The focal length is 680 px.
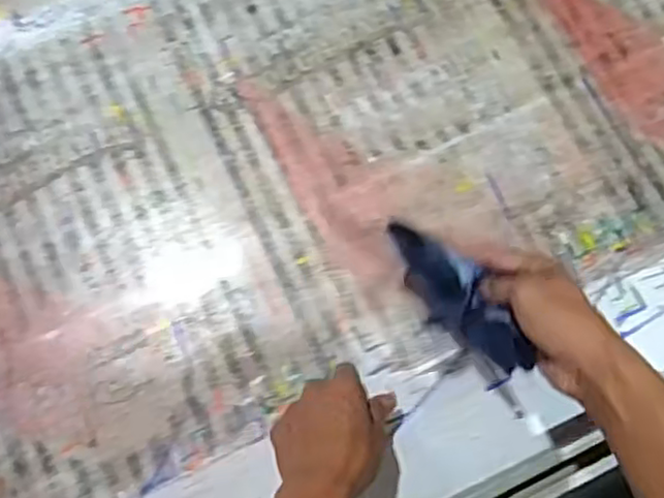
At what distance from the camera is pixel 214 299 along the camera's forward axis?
66.2cm

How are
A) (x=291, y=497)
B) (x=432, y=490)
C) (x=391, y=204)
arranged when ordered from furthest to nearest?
(x=391, y=204)
(x=432, y=490)
(x=291, y=497)

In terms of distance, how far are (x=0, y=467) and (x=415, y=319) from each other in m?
0.412

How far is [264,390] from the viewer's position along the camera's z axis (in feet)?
2.118

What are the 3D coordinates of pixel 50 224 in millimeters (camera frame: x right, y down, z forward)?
(-285, -24, 676)

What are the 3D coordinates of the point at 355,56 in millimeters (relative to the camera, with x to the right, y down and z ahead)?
(25, -207, 731)

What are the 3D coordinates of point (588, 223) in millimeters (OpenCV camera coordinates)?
(261, -26, 702)

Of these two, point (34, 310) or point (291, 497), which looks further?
point (34, 310)

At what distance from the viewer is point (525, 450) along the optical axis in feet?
2.123

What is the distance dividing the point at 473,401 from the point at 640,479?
231 millimetres

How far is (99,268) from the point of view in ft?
2.187

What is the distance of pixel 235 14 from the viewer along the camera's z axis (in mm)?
733

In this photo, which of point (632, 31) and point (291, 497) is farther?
point (632, 31)

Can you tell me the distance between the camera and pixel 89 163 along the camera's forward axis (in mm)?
690

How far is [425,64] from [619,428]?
431 millimetres

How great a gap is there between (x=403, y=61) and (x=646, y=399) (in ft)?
1.421

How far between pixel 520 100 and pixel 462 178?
0.351 feet

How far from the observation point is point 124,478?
62.0cm

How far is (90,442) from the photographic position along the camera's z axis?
625 millimetres

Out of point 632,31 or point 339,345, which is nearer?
point 339,345

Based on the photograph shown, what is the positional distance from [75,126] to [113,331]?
0.718ft

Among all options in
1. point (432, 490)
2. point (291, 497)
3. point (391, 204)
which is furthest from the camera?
point (391, 204)

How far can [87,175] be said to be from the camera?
0.687 metres
